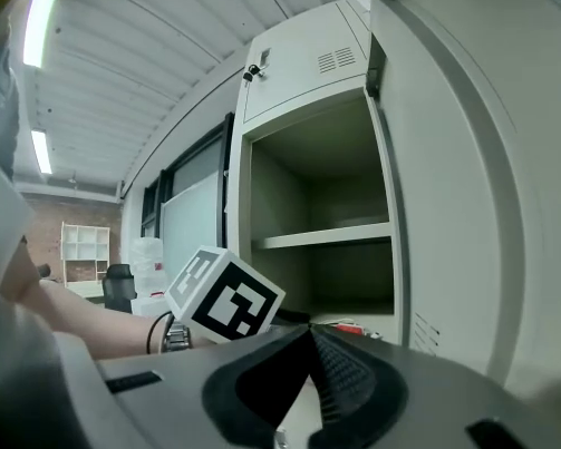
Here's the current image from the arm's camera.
(1) What's the depth of the spot at pixel column 369, row 330 in this frame?
(A) 60.5 centimeters
(B) 28.2 centimeters
(C) 13.1 centimeters
(D) 6.1 centimeters
Solution: (B) 28.2 centimeters
(2) Camera distance of the spot at pixel column 326, row 305?
(A) 49.1 centimeters
(B) 145.0 centimeters
(C) 28.6 centimeters
(D) 84.4 centimeters
Solution: (A) 49.1 centimeters
(3) How far does the camera sit from the spot at pixel column 414, row 274?
(A) 29.1 centimeters
(B) 14.1 centimeters
Solution: (B) 14.1 centimeters
(4) Tell which is farther away: the spot at pixel column 278, row 344 or the spot at pixel column 298, row 308.
(A) the spot at pixel column 298, row 308
(B) the spot at pixel column 278, row 344
Solution: (A) the spot at pixel column 298, row 308
(5) Which of the spot at pixel column 272, row 234 and the spot at pixel column 180, row 201 is at the greater distance from the camera?
(A) the spot at pixel column 272, row 234
(B) the spot at pixel column 180, row 201
Solution: (B) the spot at pixel column 180, row 201
(6) How distant is the spot at pixel column 369, row 330 from the spot at pixel column 180, row 201?
(A) 117.4 centimeters
(B) 251.4 centimeters
Solution: (B) 251.4 centimeters
(7) dist the spot at pixel column 298, row 308 to the spot at pixel column 278, row 344?
(A) 83.0 centimeters
(B) 151.6 centimeters
(C) 45.4 centimeters
(D) 24.8 centimeters
Solution: (C) 45.4 centimeters
